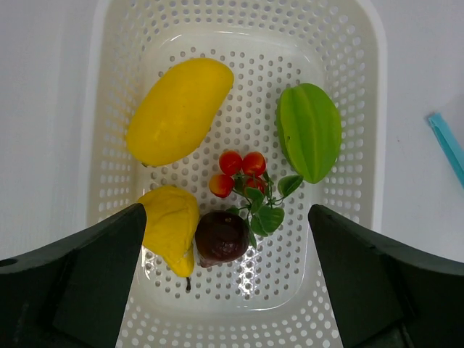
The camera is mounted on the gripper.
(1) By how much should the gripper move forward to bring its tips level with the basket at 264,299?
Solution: 1.6 cm
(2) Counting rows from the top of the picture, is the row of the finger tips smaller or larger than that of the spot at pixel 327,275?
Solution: Smaller
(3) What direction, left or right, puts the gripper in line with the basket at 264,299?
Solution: Right
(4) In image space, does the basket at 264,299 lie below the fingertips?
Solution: Yes
